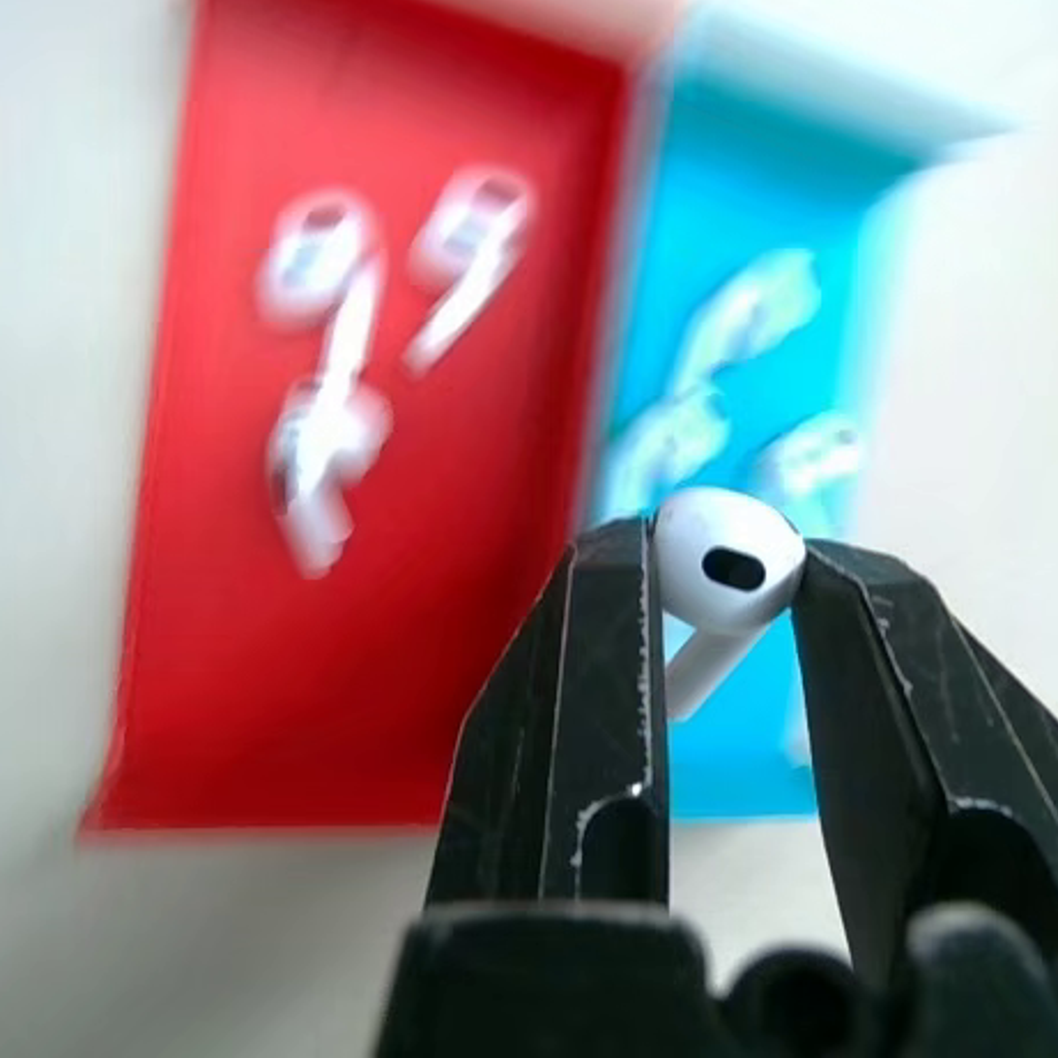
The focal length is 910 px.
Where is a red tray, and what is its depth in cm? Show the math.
Location: (288, 700)
Opposite edges: (156, 371), (584, 430)
Apparent size = sqrt((584 - 156)^2 + (430 - 371)^2) = 432 px
True size ≈ 7.9 cm
Depth = focal length * true size / apparent size = 910 * 7.9 / 432 = 16.6 cm
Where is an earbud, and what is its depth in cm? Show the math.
Location: (468, 242)
Opposite edges: (415, 244), (494, 291)
Apparent size = sqrt((494 - 415)^2 + (291 - 244)^2) = 92 px
True size ≈ 1.9 cm
Depth = focal length * true size / apparent size = 910 * 1.9 / 92 = 18.8 cm
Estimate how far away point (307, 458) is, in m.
0.169
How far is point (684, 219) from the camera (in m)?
0.200
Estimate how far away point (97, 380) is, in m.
0.164
